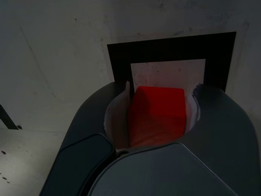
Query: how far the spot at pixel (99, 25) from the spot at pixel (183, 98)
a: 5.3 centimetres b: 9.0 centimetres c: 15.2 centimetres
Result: b
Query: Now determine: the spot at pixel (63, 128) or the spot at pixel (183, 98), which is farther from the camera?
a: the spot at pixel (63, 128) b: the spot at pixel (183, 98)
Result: a
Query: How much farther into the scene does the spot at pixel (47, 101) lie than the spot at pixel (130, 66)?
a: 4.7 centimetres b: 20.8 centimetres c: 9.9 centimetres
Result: a
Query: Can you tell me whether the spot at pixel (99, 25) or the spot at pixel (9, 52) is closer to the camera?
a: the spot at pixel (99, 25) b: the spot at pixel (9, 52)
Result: a
